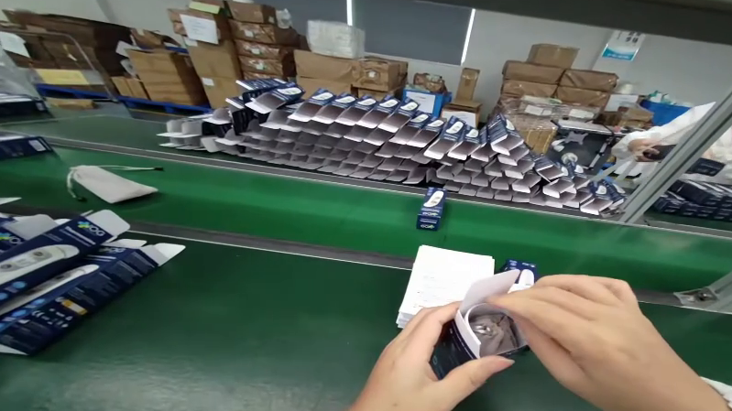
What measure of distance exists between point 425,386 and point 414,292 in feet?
0.529

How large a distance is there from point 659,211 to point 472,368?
3.361ft

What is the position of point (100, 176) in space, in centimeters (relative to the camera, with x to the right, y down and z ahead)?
(-51.3, -6.3, 74.4)

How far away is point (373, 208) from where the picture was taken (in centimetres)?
68.7

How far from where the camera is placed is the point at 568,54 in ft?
9.728

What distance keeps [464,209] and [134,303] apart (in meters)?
0.607

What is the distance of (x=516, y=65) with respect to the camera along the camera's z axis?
8.717 ft

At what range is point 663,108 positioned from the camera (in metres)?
2.775

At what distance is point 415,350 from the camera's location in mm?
175

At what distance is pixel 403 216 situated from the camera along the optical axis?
65.1cm

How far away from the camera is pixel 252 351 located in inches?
13.44

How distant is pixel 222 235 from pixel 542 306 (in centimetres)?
54.5

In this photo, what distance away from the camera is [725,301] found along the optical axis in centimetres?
32.7

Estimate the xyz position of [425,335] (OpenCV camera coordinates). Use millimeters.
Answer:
(39, 119, 181)

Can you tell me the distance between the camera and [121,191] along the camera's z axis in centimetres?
71.2

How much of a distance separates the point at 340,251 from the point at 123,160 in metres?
0.724

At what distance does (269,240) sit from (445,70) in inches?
163.45

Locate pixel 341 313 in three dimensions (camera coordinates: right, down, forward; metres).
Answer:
(-0.033, 0.191, 0.377)
